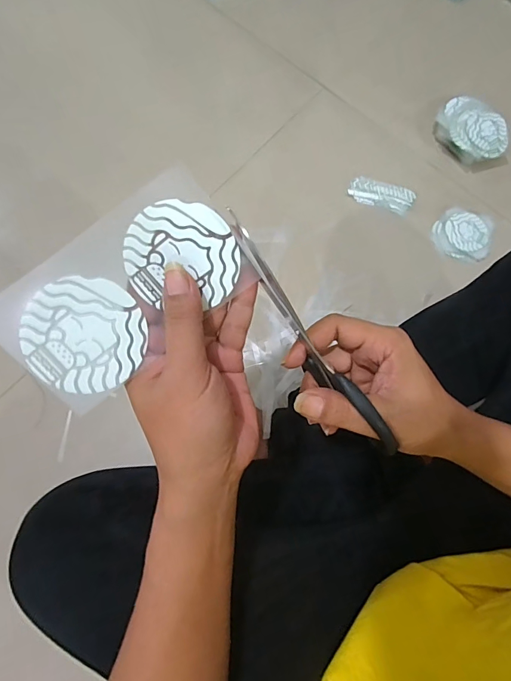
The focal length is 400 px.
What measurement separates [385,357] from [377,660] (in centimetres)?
23.1

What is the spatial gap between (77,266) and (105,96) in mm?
602

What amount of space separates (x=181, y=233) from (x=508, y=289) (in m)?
0.339

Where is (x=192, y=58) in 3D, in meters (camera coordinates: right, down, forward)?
(-0.111, -0.506, 0.731)

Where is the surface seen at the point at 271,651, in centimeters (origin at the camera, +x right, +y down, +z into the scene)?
(1.6, 28.2, 36.5)

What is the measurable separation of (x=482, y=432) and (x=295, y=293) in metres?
0.396

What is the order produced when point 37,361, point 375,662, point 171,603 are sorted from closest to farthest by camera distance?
1. point 37,361
2. point 171,603
3. point 375,662

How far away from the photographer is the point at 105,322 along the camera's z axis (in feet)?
0.804

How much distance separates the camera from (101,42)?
2.439 ft

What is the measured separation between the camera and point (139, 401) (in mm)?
248

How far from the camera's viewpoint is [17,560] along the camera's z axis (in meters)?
0.367

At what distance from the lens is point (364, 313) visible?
0.627 meters

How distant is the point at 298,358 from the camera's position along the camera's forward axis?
0.965 ft

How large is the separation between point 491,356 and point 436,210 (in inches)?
13.83

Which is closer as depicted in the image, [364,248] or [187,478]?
[187,478]

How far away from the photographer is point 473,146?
652 mm

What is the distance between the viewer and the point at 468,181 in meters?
0.687

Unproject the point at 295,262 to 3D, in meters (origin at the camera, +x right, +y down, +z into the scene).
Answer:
(0.066, -0.129, 0.660)

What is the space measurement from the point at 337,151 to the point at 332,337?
52.6 cm

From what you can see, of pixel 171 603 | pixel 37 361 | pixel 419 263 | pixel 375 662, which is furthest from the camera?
pixel 419 263

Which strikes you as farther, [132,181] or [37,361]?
[132,181]

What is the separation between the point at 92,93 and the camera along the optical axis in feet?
2.280

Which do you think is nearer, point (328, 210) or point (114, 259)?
point (114, 259)
